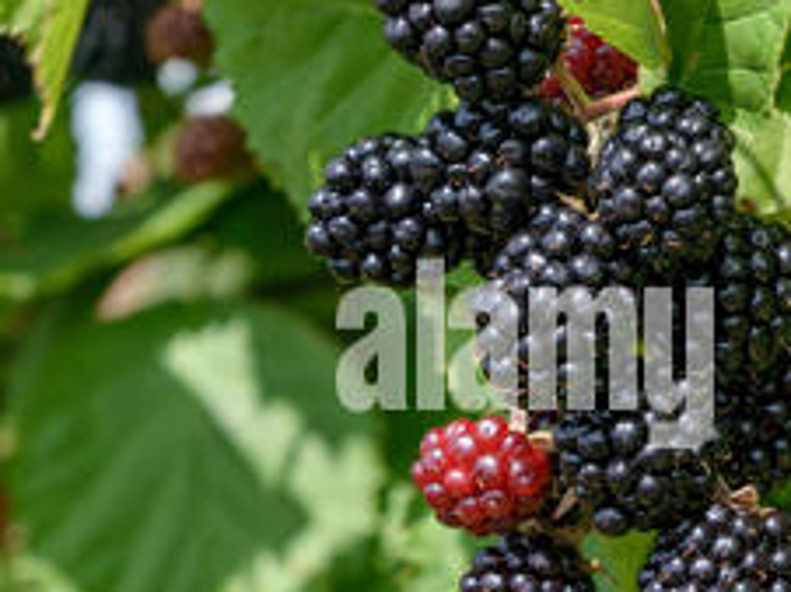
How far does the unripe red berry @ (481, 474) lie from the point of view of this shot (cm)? That's 33.5 cm.
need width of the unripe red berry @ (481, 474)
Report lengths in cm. 1.5 cm, roughly.
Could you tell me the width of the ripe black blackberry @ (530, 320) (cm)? Something like 1.7 cm.
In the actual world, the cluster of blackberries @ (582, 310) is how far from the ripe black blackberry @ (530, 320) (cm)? Roughly 0.6 cm.
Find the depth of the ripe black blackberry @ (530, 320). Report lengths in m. Roughly 0.317 m.
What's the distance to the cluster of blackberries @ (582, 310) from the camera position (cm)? Approximately 31.5 cm.
